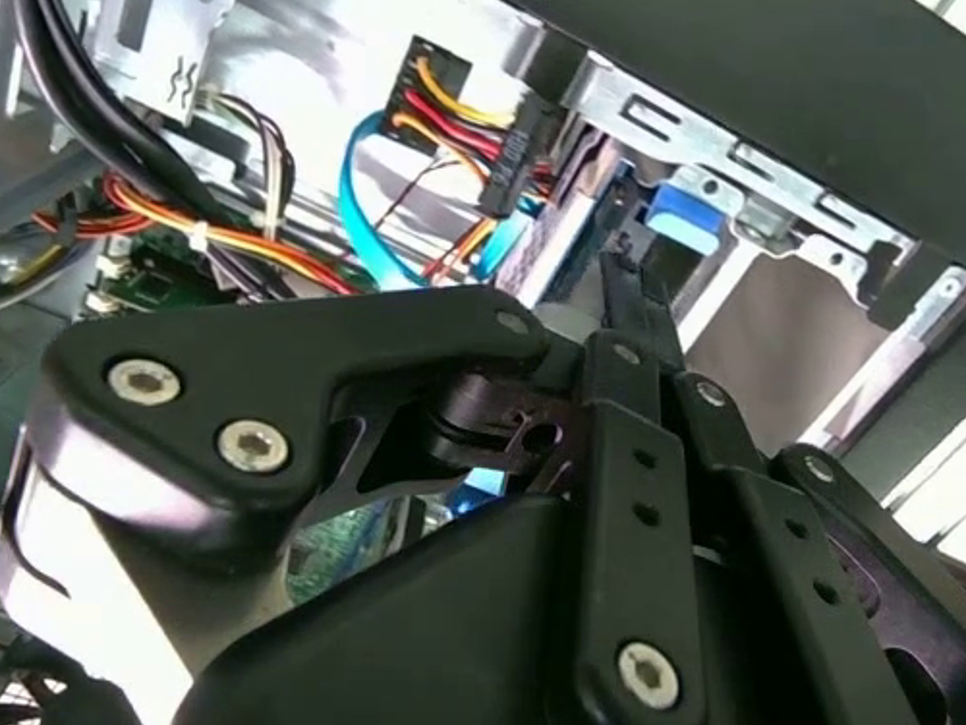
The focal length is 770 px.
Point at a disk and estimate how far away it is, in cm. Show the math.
Pixel: (682, 217)
Opposite edges: (652, 200), (719, 235)
Size in pixels = √((719 - 652)² + (235 - 200)²) = 76 px
Real size ≈ 1.7 cm
Depth = focal length · real size / size in pixels = 770 · 1.7 / 76 = 17.2 cm
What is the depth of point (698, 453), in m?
0.110
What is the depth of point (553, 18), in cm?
13.8
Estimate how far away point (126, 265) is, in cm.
31.6
